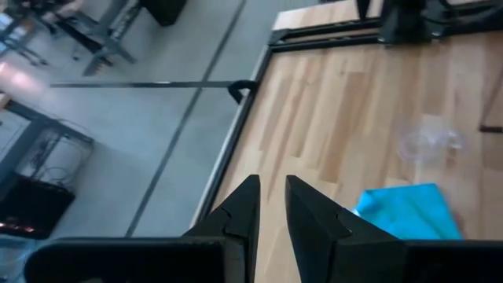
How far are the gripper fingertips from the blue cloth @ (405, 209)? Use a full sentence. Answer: From the fingertips, the distance to the blue cloth @ (405, 209) comes to 41.6 centimetres.
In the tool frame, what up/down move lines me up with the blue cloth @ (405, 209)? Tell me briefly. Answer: The gripper should go 19.6 centimetres down.
